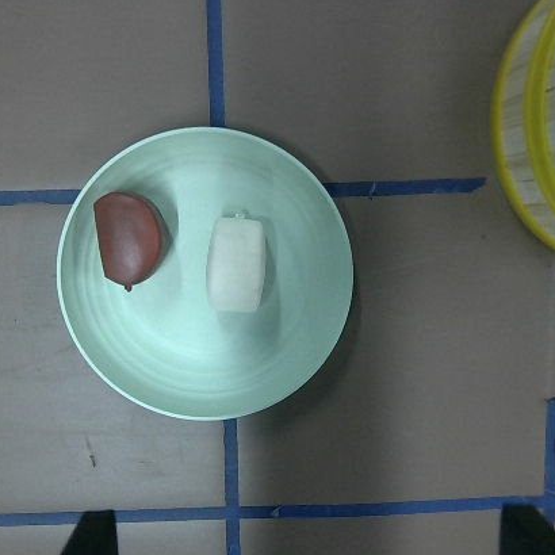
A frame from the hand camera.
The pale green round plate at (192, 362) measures 7.8 inches across.
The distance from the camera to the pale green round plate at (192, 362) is 17.9 inches.
